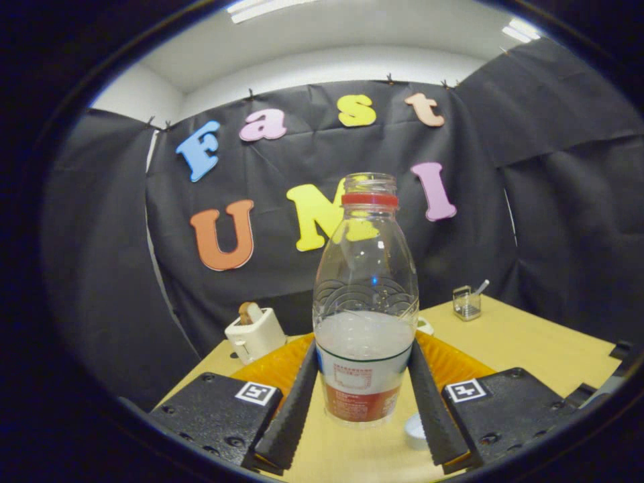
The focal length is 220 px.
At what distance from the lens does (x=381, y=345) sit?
0.092 metres

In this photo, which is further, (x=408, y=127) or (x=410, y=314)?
(x=408, y=127)

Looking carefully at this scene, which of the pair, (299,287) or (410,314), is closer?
(410,314)

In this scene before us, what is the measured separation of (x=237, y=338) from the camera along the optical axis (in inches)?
21.43

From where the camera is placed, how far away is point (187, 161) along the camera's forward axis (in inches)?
35.02

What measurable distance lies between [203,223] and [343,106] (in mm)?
897

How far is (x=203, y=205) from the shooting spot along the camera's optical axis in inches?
34.40

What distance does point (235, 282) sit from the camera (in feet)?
2.761

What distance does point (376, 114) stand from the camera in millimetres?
879

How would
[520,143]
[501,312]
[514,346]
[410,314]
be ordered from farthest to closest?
[520,143]
[501,312]
[514,346]
[410,314]

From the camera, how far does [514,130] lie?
597 millimetres

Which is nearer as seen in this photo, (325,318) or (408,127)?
(325,318)

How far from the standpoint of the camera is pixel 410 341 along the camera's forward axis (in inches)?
3.93

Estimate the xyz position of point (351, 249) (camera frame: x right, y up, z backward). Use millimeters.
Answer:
(14, -5, -103)

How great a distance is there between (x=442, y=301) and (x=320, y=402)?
2.358 feet

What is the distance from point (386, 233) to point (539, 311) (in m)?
1.232

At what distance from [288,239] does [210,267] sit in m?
0.373

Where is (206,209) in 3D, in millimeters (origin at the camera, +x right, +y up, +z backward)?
(-516, 162, -872)

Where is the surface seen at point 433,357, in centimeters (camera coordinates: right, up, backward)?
(5.7, -7.3, -9.1)

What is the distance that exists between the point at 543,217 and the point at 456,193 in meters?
0.458

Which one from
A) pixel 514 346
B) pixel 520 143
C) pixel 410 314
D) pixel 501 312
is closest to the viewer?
pixel 410 314

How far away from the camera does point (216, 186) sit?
88.0cm

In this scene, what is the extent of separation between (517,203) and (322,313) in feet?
3.793
